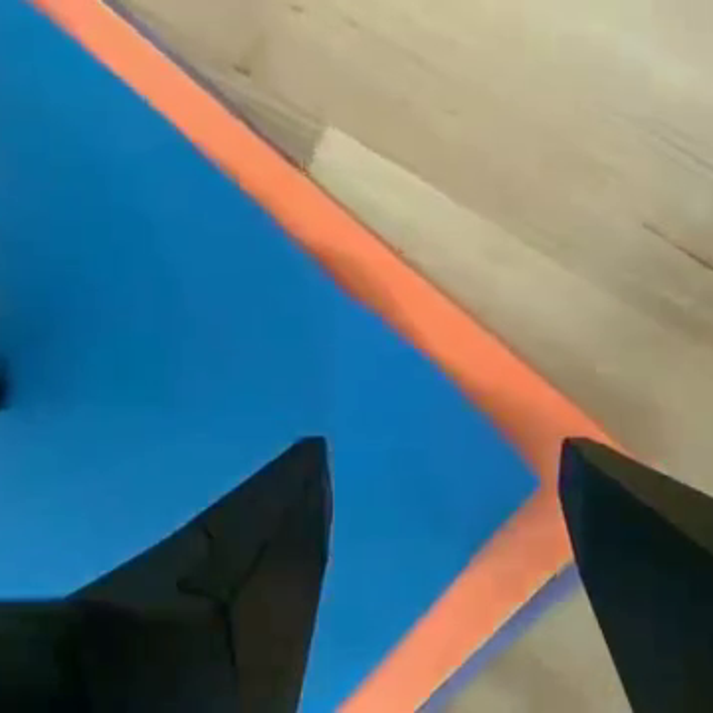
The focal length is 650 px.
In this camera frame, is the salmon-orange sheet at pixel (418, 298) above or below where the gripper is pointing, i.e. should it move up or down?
Up.
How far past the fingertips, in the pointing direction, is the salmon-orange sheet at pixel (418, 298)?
1.7 in.
